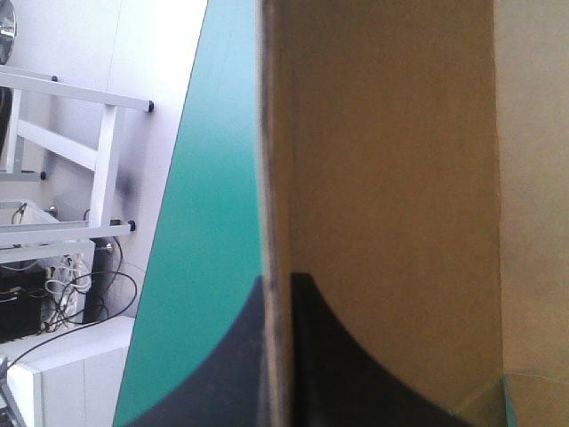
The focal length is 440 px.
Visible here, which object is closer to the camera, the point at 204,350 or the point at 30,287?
the point at 204,350

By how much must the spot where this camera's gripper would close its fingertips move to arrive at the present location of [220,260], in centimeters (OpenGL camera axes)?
(-7.3, -4.9, -39.7)

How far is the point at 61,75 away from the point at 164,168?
1092 millimetres

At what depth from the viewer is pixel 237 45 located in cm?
50.2

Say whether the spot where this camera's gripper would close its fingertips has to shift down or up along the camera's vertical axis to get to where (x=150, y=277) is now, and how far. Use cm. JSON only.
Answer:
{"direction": "down", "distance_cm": 8.7}

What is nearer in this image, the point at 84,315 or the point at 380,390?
the point at 380,390

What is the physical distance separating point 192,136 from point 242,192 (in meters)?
0.112

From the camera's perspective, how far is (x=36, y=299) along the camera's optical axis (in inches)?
81.44

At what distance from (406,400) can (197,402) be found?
0.030 m

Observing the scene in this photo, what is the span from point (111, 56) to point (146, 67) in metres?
0.306

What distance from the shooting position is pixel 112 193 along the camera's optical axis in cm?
197.5

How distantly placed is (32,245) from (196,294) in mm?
1687

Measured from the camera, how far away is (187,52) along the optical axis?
5.922 feet

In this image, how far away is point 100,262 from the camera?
2.160 metres

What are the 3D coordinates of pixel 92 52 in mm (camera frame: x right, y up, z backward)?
(-971, 719, -2282)

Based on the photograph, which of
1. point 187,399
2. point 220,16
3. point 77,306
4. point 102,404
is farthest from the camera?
point 77,306

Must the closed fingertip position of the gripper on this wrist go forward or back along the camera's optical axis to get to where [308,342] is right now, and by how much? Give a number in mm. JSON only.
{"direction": "back", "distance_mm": 37}

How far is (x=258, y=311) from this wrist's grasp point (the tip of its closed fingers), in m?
0.027

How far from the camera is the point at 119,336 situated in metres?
1.648

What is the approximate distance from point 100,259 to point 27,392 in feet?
2.937

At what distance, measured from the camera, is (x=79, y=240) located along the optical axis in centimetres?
202.9

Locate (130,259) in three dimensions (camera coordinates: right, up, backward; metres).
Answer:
(-0.699, -0.315, -2.051)

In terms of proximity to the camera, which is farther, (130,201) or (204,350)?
(130,201)

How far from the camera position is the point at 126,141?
81.89 inches

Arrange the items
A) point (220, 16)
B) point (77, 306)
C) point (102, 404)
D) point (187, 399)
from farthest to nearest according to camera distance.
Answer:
1. point (77, 306)
2. point (102, 404)
3. point (220, 16)
4. point (187, 399)

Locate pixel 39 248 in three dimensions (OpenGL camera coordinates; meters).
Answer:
(-1.050, -0.248, -1.932)

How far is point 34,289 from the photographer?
81.86 inches
